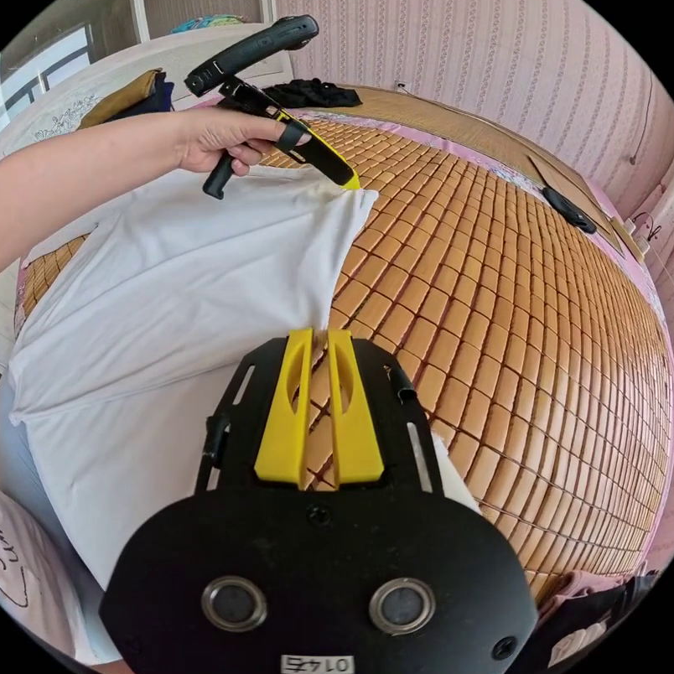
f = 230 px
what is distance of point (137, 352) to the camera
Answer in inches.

I'd say 6.1 inches.

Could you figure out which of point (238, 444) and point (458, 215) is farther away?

Point (458, 215) is the farther one.

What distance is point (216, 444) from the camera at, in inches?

2.4 inches, roughly.

